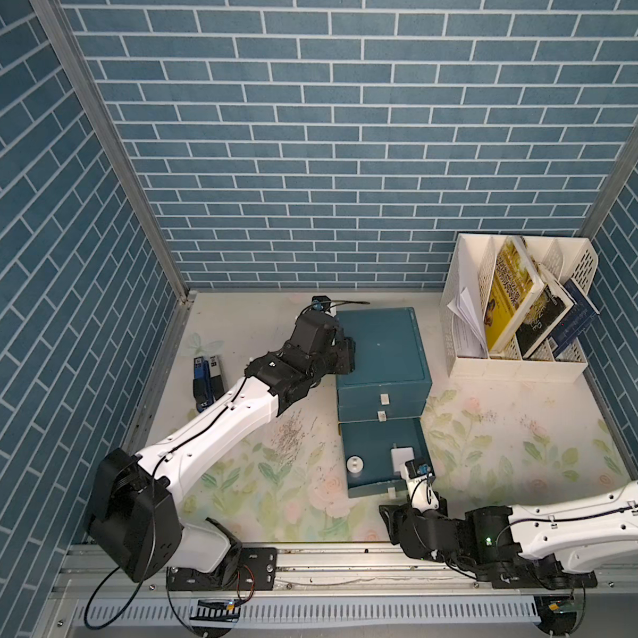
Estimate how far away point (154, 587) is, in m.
0.73
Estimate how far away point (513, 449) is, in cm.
91.1
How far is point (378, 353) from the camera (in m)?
0.82
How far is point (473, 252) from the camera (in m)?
1.02
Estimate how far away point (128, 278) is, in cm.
98.4
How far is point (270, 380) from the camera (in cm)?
56.0
